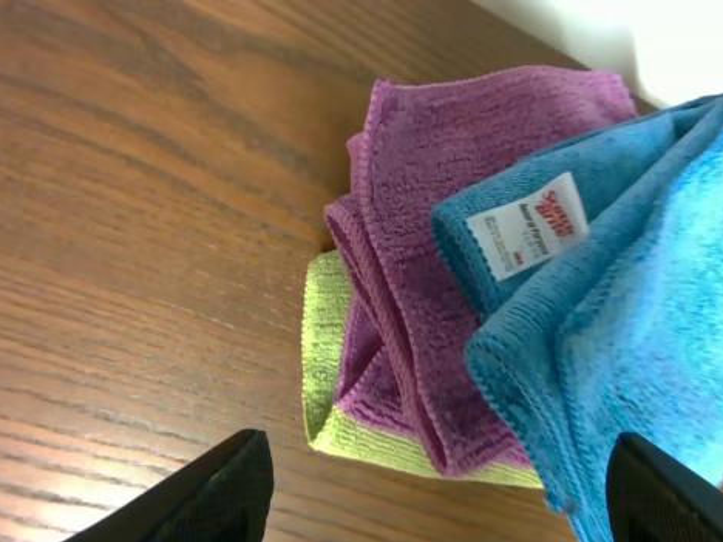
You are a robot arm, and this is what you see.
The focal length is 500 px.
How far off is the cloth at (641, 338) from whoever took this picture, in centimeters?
I'd say 16.2 centimeters.
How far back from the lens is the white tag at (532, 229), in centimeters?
It's roughly 15.9 centimeters from the lens.
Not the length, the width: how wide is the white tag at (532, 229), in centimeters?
It's about 2.1 centimeters across.
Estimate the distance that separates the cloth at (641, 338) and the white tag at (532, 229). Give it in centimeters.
The distance is about 5.1 centimeters.
